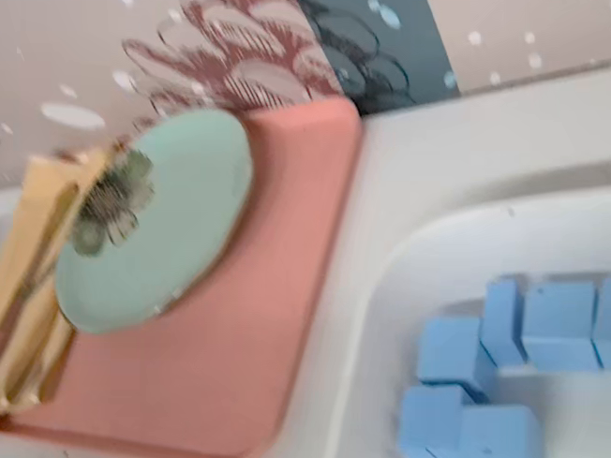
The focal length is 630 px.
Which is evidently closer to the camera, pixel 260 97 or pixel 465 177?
pixel 465 177

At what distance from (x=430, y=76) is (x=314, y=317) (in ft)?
0.618

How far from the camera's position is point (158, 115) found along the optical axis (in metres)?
0.594

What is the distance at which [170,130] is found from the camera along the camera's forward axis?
0.566 meters

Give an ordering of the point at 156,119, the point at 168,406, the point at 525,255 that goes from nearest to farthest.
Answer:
1. the point at 525,255
2. the point at 168,406
3. the point at 156,119

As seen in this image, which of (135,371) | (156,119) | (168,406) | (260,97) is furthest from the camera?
(156,119)

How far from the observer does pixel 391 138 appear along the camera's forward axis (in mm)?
447

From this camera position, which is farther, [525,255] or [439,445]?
[525,255]

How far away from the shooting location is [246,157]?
1.580 feet

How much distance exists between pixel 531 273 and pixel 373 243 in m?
0.123

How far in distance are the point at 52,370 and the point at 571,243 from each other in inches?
15.55

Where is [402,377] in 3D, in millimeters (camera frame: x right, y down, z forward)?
(49, 70, 306)

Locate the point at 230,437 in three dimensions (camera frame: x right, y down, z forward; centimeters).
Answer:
(-4.5, 12.0, 37.7)

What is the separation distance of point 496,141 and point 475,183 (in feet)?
0.097

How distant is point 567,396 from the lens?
0.283 metres

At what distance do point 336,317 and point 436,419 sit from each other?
0.119 m

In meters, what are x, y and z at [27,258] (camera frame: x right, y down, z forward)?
(-0.255, 0.029, 0.603)

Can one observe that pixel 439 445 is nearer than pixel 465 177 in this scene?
Yes

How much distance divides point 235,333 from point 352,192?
12.0cm

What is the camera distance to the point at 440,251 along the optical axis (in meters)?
0.307

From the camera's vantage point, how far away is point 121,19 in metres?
0.523

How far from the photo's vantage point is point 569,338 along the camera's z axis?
0.268m

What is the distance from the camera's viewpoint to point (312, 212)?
445mm
